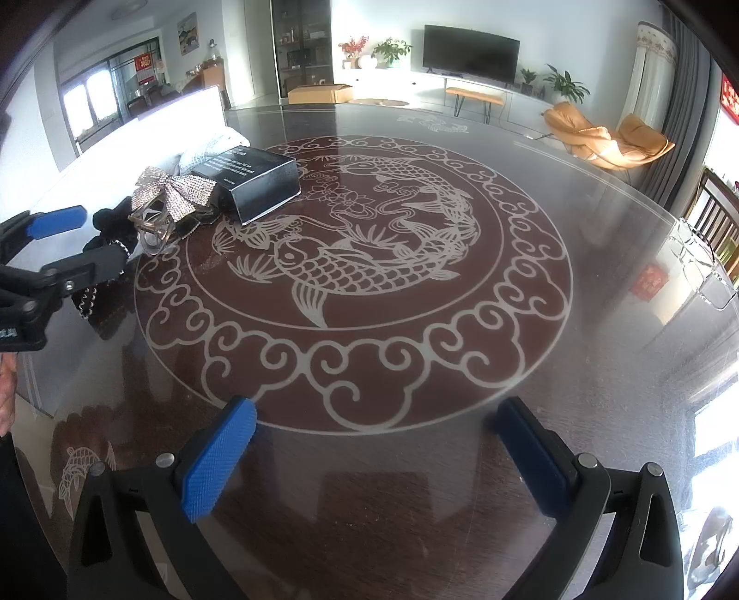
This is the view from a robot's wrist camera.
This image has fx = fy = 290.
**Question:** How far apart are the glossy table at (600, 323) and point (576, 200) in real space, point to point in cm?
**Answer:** Roughly 18.6 centimeters.

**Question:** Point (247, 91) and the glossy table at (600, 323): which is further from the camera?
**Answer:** Point (247, 91).

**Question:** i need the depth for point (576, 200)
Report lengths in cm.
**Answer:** Roughly 24.0 centimeters.

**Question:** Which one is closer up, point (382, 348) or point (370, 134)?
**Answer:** Point (382, 348).

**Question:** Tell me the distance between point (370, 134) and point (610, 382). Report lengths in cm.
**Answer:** Roughly 36.7 centimeters.

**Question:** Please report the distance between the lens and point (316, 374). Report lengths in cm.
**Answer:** Roughly 12.4 centimeters.

